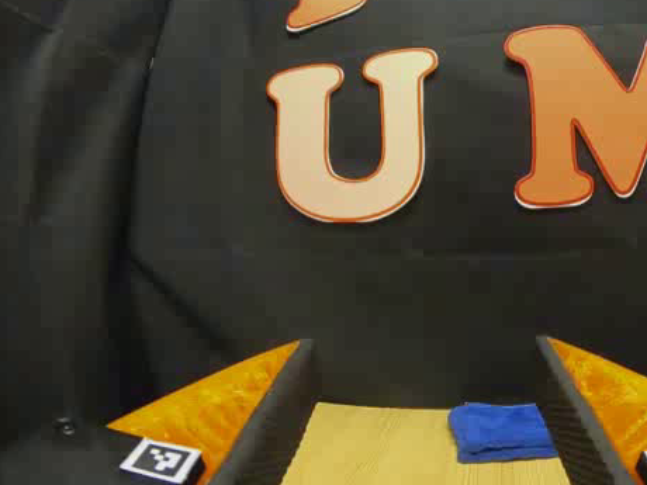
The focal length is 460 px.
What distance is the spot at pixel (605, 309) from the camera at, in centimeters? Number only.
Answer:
60.2
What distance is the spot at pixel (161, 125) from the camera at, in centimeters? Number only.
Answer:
92.5
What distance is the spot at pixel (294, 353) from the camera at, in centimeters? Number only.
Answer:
15.4
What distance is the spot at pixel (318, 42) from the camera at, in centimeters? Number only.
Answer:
79.5
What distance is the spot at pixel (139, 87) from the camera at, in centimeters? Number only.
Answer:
92.8
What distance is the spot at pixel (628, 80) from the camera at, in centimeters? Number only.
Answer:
53.9
